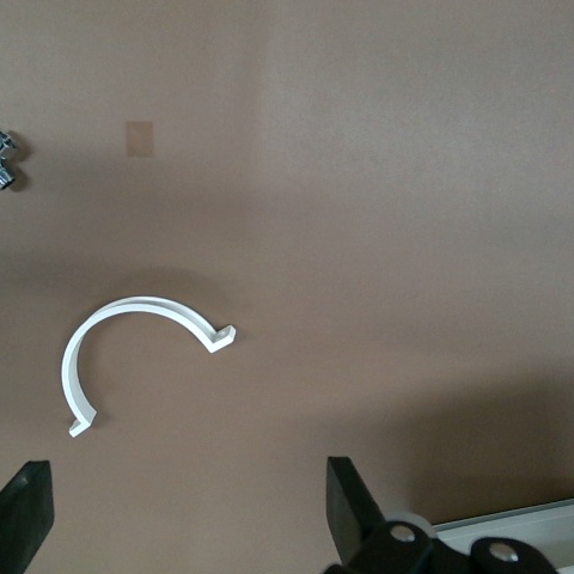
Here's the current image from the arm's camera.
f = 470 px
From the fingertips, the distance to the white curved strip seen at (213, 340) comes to 27 centimeters.
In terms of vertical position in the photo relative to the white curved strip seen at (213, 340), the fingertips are further down.
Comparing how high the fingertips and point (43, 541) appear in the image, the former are higher.
